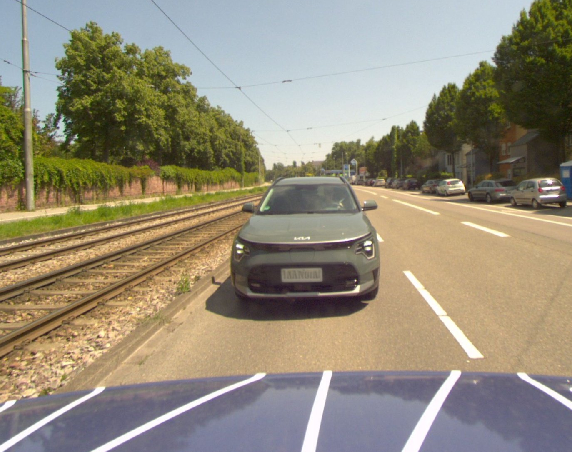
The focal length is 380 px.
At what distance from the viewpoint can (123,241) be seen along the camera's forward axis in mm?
11873

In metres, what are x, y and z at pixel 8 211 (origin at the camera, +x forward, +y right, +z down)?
(19.15, -12.59, -0.85)

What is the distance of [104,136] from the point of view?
34391 mm

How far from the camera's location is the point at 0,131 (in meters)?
17.8

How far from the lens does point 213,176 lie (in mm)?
52115

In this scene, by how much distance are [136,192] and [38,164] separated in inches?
429

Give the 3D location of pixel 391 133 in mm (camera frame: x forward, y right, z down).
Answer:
(73072, 21699, -18620)

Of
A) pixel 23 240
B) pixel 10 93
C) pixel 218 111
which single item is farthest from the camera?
pixel 218 111

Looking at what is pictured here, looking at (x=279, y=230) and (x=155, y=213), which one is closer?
(x=279, y=230)

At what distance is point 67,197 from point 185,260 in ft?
59.3

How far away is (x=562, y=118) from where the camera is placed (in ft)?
68.8

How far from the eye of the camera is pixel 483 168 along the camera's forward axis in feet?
126

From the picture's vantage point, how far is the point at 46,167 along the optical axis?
20987 millimetres

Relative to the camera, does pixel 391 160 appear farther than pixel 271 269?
Yes

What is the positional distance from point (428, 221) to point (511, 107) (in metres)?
16.5

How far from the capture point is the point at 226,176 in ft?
197

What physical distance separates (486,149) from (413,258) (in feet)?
108

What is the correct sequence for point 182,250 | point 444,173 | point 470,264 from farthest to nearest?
1. point 444,173
2. point 182,250
3. point 470,264

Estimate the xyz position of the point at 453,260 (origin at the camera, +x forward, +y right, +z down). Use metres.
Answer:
(7.17, 3.29, 0.65)

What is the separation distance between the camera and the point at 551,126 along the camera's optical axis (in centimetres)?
2283

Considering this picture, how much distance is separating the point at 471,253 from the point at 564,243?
262 cm

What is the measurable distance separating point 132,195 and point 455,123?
2966 centimetres

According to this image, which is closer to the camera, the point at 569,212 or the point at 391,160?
the point at 569,212
